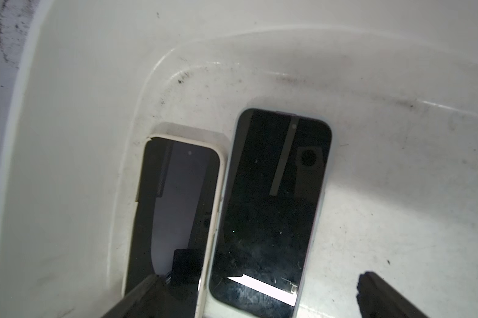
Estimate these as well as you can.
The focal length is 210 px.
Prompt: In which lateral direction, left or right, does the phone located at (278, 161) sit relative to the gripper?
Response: right

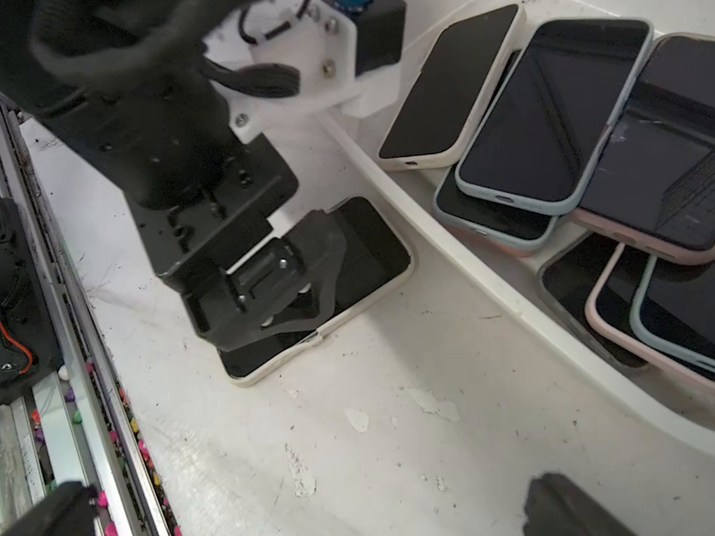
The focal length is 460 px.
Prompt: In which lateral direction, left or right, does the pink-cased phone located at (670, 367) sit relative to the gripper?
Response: right

